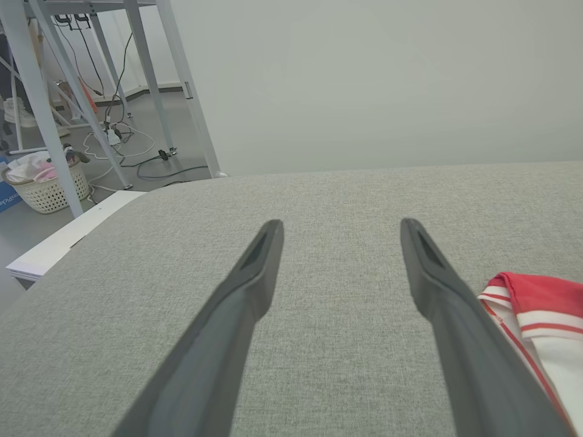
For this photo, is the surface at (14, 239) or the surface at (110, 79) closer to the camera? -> The surface at (14, 239).
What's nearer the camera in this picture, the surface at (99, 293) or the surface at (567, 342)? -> The surface at (567, 342).
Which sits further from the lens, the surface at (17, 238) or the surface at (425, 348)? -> The surface at (17, 238).
